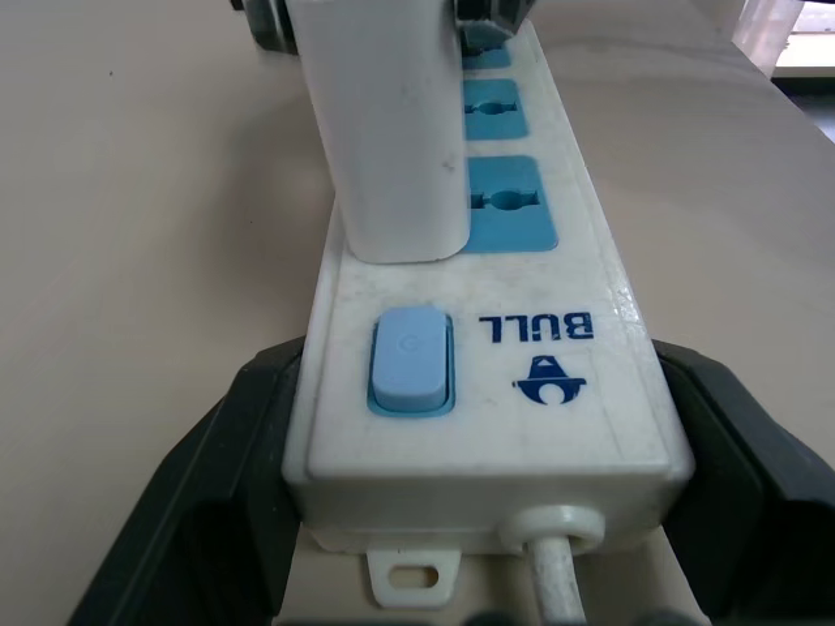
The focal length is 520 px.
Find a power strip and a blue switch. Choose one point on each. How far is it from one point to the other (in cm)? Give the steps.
Power strip: at (557, 440), depth ≈ 7.0 cm
Blue switch: at (410, 377), depth ≈ 7.4 cm
Difference in the image plane ≈ 2.2 cm
Depth difference = 7.4 - 7.0 = 0.4 cm
Straight-line distance = √(difference in the image plane² + depth difference²) = √(2.2² + 0.4²) = 2.2 cm
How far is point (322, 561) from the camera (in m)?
0.086
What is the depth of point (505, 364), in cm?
7.8
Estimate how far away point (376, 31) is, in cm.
6.5
